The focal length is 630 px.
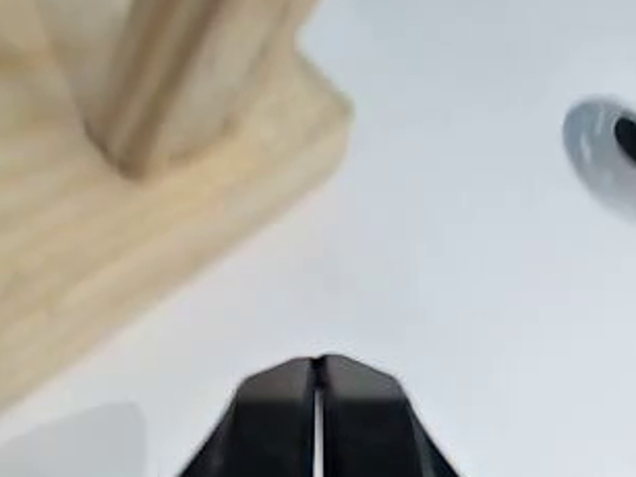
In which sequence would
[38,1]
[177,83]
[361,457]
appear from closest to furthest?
[361,457], [177,83], [38,1]

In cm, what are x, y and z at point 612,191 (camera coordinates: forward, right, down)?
(25.5, 11.3, -1.7)

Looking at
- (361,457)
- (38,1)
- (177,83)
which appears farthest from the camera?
(38,1)

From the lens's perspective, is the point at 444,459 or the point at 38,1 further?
the point at 38,1

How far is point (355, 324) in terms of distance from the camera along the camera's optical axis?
7.02 inches

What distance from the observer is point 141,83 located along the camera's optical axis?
0.132 metres

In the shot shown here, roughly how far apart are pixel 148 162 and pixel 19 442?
68mm

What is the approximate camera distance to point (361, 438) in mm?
74

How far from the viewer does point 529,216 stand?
232 millimetres

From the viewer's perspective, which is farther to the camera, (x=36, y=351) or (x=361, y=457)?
(x=36, y=351)

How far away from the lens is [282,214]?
0.191 meters

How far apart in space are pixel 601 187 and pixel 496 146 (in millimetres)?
46

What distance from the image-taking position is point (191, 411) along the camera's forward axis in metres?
0.147

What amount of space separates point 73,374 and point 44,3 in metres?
0.093

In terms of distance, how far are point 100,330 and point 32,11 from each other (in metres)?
0.081

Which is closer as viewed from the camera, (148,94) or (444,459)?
(444,459)

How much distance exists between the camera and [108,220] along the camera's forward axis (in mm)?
141

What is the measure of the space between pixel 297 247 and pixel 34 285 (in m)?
0.078

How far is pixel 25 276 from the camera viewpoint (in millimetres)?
128

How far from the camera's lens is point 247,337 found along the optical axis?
16.4cm

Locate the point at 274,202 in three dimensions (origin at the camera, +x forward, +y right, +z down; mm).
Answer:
(181, -12, -10)

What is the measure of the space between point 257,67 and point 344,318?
0.235ft

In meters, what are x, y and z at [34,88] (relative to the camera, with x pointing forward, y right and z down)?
(0.154, -0.066, -0.034)
